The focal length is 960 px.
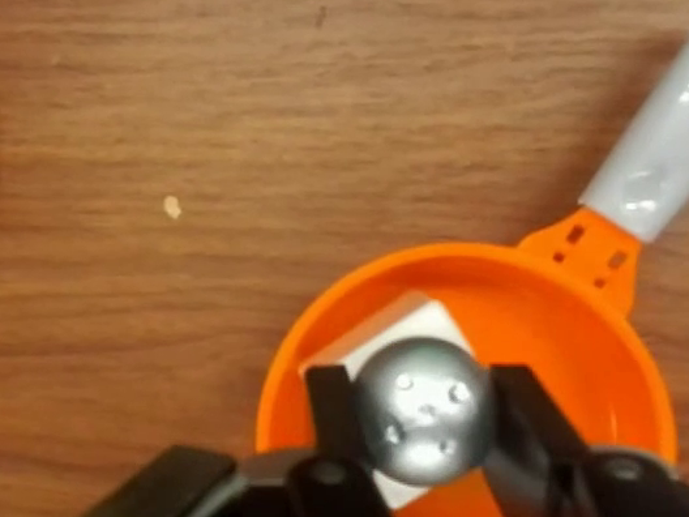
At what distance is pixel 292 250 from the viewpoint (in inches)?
9.49

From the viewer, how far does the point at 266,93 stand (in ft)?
0.79

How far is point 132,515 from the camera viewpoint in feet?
0.37

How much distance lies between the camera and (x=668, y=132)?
20.7 cm

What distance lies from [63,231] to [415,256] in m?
0.09

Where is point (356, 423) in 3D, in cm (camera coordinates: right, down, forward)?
(0.2, 2.5, 14.2)

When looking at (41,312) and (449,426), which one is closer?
(449,426)

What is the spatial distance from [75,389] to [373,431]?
4.21 inches

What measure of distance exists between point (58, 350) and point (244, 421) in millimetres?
52

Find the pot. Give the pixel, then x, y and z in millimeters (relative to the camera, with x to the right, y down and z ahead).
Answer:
(607, 351), at (59, 21, 222)

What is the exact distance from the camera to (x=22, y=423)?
243 mm

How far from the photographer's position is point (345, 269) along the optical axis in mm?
240

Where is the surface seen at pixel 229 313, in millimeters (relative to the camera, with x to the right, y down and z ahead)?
(-29, 14, 241)

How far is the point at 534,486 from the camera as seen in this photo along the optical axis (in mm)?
145

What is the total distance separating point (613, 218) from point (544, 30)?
0.183 ft

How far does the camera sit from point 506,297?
222 mm

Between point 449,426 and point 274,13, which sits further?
point 274,13

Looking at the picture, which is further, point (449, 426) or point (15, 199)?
point (15, 199)
